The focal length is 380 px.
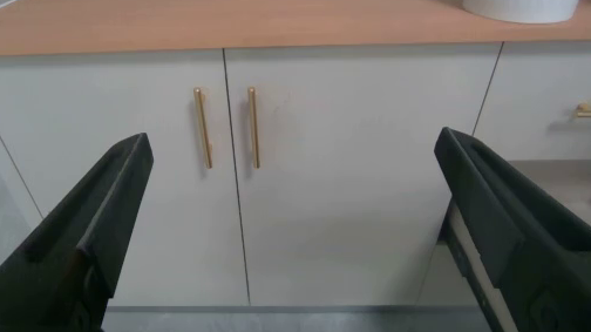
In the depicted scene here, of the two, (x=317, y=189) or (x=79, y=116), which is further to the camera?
(x=317, y=189)

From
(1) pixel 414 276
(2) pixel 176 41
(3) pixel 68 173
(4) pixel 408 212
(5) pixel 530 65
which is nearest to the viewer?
(2) pixel 176 41

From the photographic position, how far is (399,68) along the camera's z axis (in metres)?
0.579

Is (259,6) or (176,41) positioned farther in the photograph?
(259,6)

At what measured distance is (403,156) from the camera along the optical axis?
68.5cm

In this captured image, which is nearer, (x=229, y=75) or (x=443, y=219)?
(x=229, y=75)

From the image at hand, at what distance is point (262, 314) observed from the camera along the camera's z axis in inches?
40.27

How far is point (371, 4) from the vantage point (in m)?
0.656

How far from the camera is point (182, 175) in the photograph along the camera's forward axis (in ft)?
2.240

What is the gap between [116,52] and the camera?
0.531m

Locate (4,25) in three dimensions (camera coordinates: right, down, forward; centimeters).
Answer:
(-47.1, -22.8, 58.5)

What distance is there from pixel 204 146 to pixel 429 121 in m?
0.366

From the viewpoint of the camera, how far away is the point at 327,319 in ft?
3.348

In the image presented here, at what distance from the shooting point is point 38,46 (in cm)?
51.7

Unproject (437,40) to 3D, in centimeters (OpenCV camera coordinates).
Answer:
(19.7, -17.4, 54.4)

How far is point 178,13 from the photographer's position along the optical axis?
0.619 m

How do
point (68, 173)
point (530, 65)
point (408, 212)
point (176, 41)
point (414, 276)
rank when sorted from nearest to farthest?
point (176, 41)
point (530, 65)
point (68, 173)
point (408, 212)
point (414, 276)

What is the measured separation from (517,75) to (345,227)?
0.398 meters

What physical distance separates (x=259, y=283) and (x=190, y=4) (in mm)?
614

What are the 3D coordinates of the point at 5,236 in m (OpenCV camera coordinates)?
(-0.537, 0.131, 0.676)

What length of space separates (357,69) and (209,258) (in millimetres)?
511

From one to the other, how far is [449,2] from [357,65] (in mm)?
223

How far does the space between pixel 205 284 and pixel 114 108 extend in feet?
1.574
